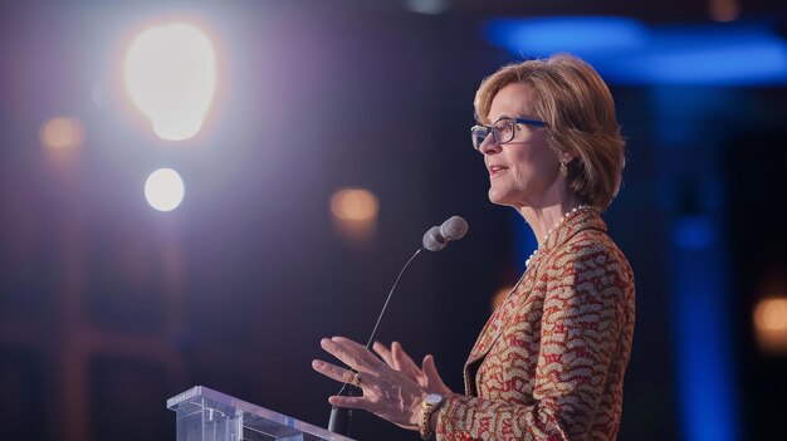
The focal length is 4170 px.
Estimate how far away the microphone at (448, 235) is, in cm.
588.4
